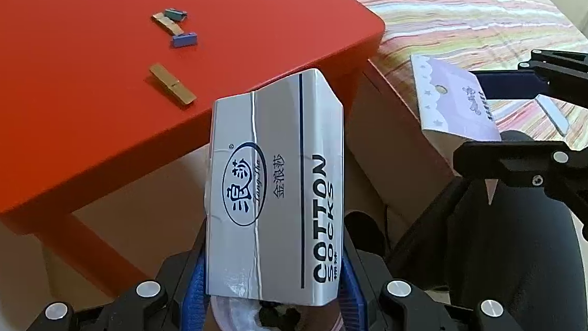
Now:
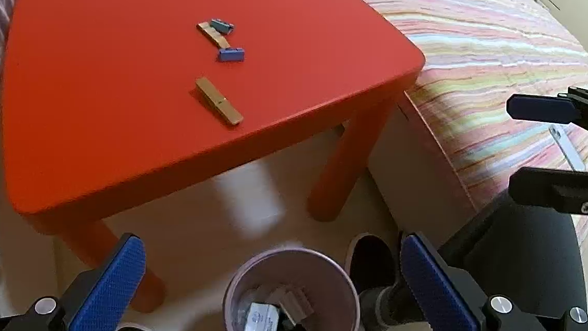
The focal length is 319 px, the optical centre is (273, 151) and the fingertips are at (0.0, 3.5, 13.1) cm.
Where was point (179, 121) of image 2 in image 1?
[135, 107]
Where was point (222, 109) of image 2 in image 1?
[175, 91]
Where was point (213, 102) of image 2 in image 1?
[167, 86]
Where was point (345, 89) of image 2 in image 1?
[300, 61]
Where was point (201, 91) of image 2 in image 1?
[155, 77]
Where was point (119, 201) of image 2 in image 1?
[84, 193]
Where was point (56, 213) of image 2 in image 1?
[25, 210]
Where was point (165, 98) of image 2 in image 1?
[122, 88]
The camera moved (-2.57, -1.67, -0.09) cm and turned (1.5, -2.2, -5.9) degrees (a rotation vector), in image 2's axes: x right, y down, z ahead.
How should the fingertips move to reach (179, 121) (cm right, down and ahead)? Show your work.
Same point in image 1: (135, 107)
Lens distortion: too large to triangulate
Depth ≈ 26.9 cm
Right of the camera ≈ -8.2 cm
Down from the camera ≈ -2.7 cm
From the fingertips = (right, down, depth) - fingertips = (-8.2, -2.7, 26.9) - (0.0, 3.5, 13.1) = (-8.2, -6.2, 13.8) cm
Between the fingers? no
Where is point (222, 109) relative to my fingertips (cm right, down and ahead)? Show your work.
Same point in image 1: (175, 91)
Lens distortion: too large to triangulate
Depth ≈ 27.4 cm
Right of the camera = (x - centre x) · depth / focal length = (222 - 273) · 27.4 / 319 = -4.4 cm
Down from the camera = (y - centre y) · depth / focal length = (109 - 151) · 27.4 / 319 = -3.6 cm
From the fingertips = (right, down, depth) - fingertips = (-4.4, -3.6, 27.4) - (0.0, 3.5, 13.1) = (-4.4, -7.1, 14.3) cm
Between the fingers? no
